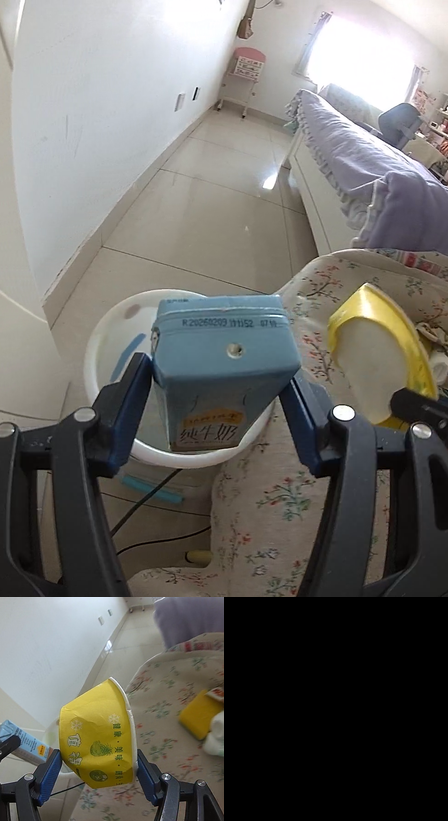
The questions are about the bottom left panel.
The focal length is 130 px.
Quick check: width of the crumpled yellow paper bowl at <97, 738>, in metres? Approx. 0.067 metres.
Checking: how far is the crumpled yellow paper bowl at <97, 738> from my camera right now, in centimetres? Approx. 10.8 centimetres.
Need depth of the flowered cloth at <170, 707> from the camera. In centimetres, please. Approx. 21.7 centimetres.
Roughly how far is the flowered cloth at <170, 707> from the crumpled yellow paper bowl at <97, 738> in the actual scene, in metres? Approx. 0.180 metres.
